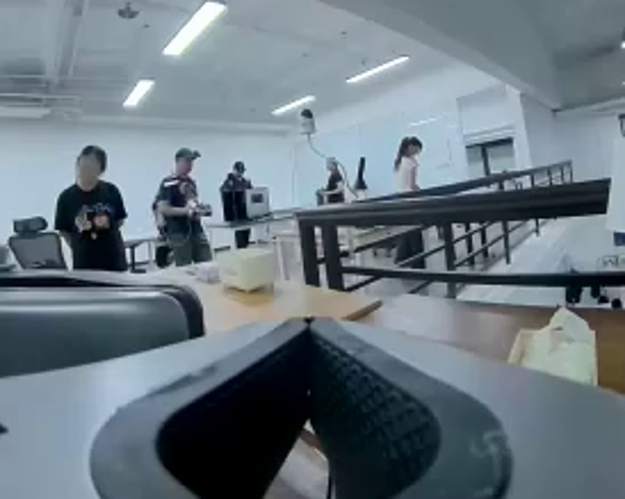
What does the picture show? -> It shows a gripper's view of a bright workroom with people standing around desks and a dark railing on the right.
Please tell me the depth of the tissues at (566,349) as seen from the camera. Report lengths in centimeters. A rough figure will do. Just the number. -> 41
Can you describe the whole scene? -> This is a bright indoor room with white walls and long ceiling lights, where several people are standing among desks. A dark railing runs across the right side, and a wooden surface in front holds a pale box-like item on the left and a pale container with white crumpled material on the right. Dark gripper parts fill the bottom of the view.
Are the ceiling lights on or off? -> The ceiling lights are on.
